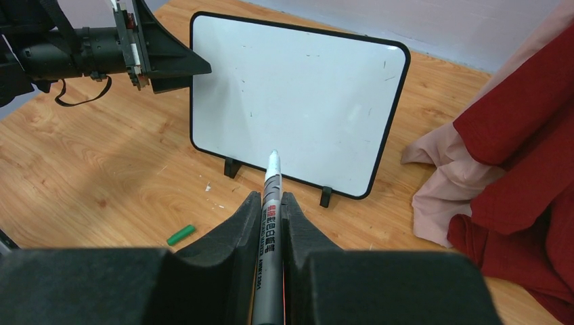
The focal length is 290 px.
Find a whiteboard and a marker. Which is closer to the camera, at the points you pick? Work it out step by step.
Whiteboard: pixel (296, 96), depth ≈ 38.7 cm
Marker: pixel (268, 301), depth ≈ 8.5 cm
Comparison: 8.5 < 38.7
Closer to the camera: marker
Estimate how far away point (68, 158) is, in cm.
52.2
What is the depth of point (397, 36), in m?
0.64
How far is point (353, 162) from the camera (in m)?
0.39
